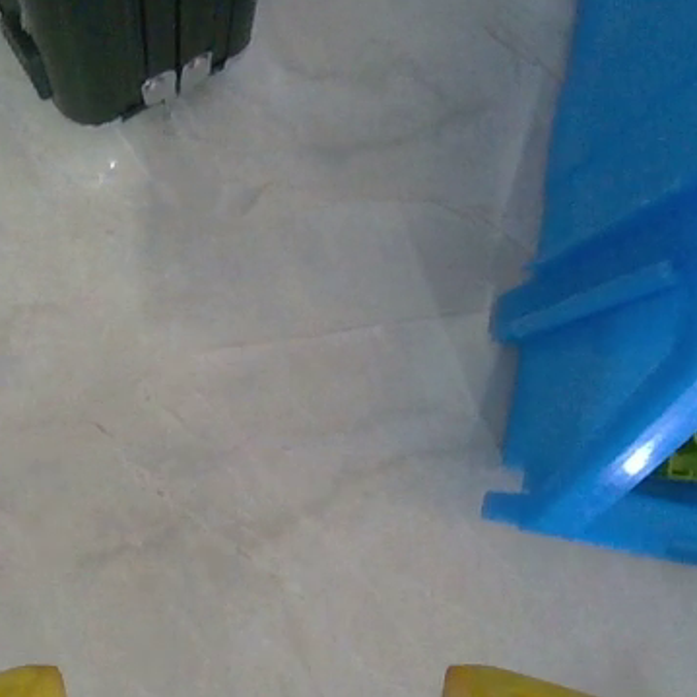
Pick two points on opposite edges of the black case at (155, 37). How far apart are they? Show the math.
Real size ≈ 6.8 cm
Opposite edges: (6, 37), (249, 37)
Size in the image = 249 − 6 = 243 px
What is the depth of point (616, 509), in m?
0.196
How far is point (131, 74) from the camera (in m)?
0.204
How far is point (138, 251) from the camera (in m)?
0.244
